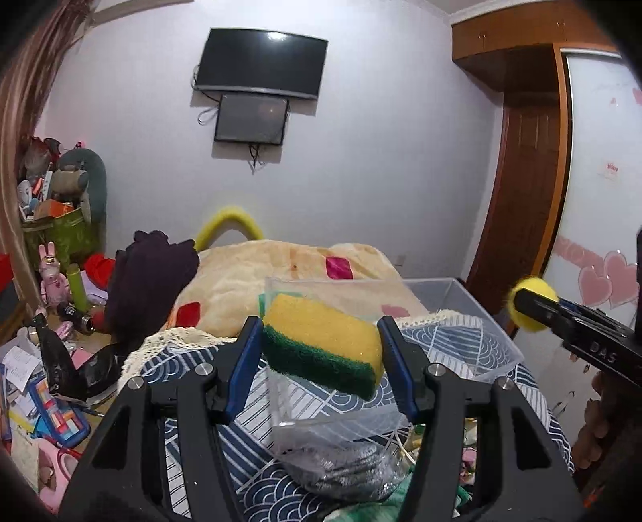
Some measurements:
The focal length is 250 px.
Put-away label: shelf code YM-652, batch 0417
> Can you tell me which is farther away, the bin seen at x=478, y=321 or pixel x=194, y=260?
That would be pixel x=194, y=260.
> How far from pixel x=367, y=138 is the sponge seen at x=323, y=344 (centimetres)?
About 161.7 cm, straight-line.
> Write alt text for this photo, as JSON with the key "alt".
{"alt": "Black gripper holding a sponge above a clear plastic bin in a cluttered bedroom"}
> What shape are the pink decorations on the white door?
Hearts
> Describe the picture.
A robot gripper holds a yellow and green sponge over a clear plastic container in a cluttered room with a wall-mounted screen.
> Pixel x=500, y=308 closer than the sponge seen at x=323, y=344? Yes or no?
No.
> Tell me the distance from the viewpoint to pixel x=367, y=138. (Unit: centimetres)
It's about 146.1 cm away.
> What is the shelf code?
YM-652
